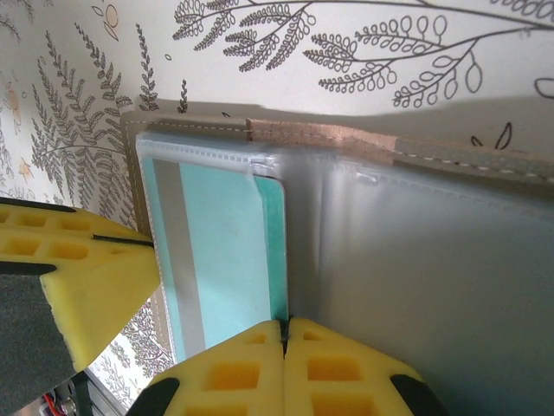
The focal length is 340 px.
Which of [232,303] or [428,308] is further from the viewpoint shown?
[232,303]

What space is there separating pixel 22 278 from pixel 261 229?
0.207 feet

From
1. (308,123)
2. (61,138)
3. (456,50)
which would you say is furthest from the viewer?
(61,138)

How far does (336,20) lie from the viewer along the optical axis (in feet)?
0.24

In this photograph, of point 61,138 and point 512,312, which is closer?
point 512,312

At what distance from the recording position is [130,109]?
0.13m

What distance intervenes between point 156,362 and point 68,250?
10.1cm

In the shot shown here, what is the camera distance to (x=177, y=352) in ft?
0.45

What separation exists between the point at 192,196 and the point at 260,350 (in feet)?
0.16

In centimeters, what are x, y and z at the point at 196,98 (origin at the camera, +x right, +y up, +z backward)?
(-2.6, 3.4, -10.6)

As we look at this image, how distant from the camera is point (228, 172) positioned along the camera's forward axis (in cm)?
8.8

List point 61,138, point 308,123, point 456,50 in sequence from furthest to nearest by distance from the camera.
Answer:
point 61,138, point 308,123, point 456,50

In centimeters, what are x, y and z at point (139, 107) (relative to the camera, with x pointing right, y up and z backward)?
(-5.2, 3.7, -12.5)

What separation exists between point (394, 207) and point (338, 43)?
0.04m

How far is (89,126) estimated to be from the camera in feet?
0.50

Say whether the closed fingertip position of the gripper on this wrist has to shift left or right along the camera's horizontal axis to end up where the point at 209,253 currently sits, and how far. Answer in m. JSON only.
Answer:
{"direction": "left", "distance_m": 0.023}

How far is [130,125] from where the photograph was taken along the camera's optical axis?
131 mm

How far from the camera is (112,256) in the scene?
0.11 m

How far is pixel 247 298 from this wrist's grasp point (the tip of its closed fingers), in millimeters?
15

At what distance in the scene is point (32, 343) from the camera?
9.3cm

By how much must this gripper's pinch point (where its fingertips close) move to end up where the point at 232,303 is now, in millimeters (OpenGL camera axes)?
(-16, 6, -10)

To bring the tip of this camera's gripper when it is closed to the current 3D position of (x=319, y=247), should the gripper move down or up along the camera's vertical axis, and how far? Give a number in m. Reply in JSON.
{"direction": "up", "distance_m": 0.026}

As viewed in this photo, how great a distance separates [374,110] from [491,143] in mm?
24

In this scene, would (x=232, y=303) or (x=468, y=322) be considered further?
(x=232, y=303)

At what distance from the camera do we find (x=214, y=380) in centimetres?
6.8

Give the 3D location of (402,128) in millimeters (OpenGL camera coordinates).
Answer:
(26, 17, -71)
